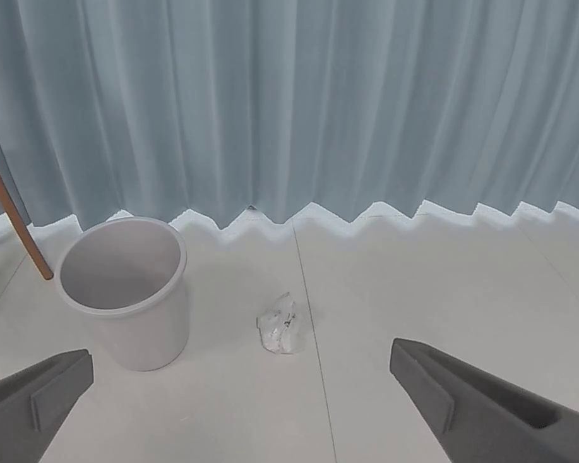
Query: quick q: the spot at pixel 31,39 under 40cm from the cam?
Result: no
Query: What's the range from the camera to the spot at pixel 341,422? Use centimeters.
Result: 54.5cm
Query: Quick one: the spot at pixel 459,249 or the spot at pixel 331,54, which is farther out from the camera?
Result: the spot at pixel 459,249
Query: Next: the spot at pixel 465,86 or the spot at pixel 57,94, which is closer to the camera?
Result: the spot at pixel 57,94
